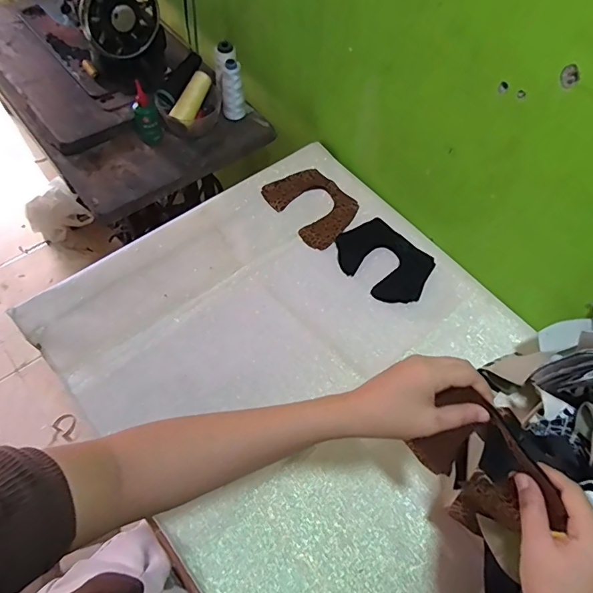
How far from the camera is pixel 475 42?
53.7 cm

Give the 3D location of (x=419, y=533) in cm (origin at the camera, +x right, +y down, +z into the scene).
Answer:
(15.0, 29.2, 54.9)

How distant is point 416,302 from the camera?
71.2 cm

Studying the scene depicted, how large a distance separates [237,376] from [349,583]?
0.981 feet

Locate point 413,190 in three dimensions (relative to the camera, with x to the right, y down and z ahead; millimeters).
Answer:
(203, -184, 776)

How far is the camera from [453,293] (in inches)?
28.51

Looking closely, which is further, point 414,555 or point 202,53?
point 202,53

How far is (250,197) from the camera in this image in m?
0.79

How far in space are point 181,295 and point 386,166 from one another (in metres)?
0.43

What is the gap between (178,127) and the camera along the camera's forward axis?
836 mm

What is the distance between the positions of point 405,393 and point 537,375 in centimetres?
28.4

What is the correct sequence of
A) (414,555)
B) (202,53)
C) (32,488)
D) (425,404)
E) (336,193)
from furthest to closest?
(202,53), (336,193), (414,555), (425,404), (32,488)

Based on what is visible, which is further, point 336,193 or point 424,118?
point 336,193

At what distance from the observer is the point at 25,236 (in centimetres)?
156.9

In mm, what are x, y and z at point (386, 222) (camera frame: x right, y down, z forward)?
(159, -131, 786)

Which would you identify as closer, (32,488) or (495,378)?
(32,488)

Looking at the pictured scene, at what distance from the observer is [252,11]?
855 mm

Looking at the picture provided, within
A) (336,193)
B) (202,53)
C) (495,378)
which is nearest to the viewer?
(495,378)

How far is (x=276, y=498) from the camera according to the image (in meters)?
0.56

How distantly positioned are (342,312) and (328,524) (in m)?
0.30

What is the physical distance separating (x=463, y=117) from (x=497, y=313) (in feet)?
0.99

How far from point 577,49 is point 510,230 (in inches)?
9.36

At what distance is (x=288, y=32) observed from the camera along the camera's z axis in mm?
818
